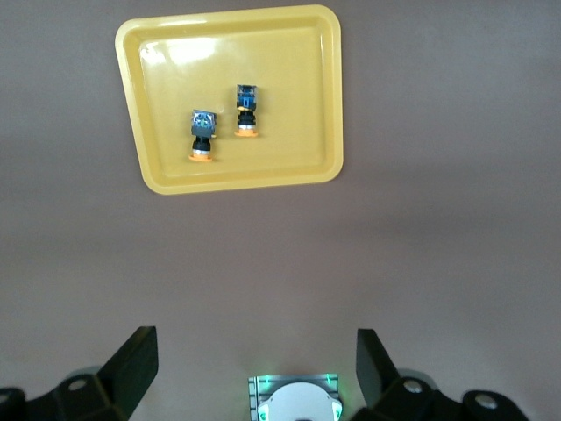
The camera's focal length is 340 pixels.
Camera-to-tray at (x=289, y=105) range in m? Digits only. 0.558
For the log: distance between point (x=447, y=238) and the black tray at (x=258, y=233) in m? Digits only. no black tray visible
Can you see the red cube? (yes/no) no
